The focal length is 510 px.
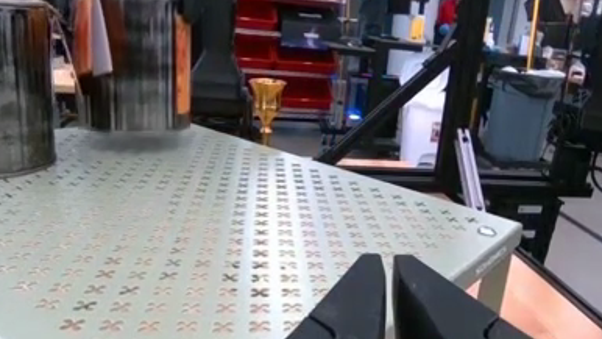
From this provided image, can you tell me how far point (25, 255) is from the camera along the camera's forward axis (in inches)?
7.81

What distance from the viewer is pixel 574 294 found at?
506 mm

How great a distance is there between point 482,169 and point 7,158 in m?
0.72

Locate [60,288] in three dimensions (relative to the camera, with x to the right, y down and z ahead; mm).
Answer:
(-82, 41, 178)

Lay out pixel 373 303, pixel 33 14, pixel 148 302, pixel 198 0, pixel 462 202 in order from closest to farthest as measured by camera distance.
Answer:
1. pixel 373 303
2. pixel 148 302
3. pixel 33 14
4. pixel 198 0
5. pixel 462 202

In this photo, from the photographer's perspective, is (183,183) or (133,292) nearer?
(133,292)

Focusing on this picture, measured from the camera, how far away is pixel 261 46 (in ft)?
15.23

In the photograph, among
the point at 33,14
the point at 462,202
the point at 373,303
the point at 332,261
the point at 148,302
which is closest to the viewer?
the point at 373,303

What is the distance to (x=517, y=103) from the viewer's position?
0.85 m

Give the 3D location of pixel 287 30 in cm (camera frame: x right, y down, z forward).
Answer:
(-10.3, -122.6, 456.7)

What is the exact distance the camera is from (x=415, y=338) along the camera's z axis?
3.18 inches

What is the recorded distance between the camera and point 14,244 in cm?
20.6

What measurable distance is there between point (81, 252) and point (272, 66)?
456.6 centimetres

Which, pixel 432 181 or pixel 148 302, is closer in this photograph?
pixel 148 302

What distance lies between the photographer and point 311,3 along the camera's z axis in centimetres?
459.3

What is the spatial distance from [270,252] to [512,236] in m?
0.13

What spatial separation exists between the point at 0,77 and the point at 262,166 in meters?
0.15

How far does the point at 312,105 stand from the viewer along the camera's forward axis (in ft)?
15.52

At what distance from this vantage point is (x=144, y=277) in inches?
7.42

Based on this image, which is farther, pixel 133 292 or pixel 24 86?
pixel 24 86

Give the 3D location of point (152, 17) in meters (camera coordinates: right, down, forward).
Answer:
(-0.092, -0.094, 0.330)

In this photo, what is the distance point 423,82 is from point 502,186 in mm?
255

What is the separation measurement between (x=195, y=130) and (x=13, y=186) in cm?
16.3
